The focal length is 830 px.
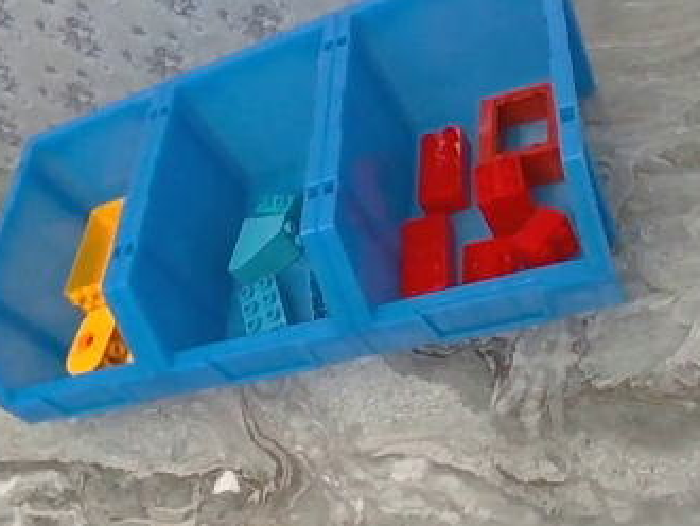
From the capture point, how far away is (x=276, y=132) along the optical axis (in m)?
0.680

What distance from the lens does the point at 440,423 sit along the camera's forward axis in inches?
19.83

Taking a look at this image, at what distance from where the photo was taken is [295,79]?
0.639m

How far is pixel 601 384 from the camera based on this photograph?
47.1 centimetres

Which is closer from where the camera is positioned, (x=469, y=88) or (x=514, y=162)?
(x=514, y=162)

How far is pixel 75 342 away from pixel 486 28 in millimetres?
392

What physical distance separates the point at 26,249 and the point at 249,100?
0.220 metres

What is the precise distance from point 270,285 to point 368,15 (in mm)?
201

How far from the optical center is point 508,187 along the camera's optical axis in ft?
1.748

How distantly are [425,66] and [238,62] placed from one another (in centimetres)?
13.9

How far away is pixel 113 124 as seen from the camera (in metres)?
0.684

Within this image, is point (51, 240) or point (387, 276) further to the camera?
point (51, 240)

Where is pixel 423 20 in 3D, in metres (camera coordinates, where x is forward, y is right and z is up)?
(0.593, 0.050, 0.167)

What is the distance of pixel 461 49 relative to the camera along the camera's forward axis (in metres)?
0.607

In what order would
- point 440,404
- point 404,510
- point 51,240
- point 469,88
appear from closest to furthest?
point 404,510 → point 440,404 → point 469,88 → point 51,240

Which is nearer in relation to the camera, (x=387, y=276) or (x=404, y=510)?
(x=404, y=510)

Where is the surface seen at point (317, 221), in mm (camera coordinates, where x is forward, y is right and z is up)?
(488, -20, 23)

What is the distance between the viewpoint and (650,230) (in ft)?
1.701

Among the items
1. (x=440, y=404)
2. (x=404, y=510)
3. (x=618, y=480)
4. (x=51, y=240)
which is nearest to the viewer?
(x=618, y=480)

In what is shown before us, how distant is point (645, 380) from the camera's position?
461 mm

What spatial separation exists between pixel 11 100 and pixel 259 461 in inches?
22.00

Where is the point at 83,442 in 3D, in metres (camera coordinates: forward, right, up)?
(0.636, -0.210, -0.141)

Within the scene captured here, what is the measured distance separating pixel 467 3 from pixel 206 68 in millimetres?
201
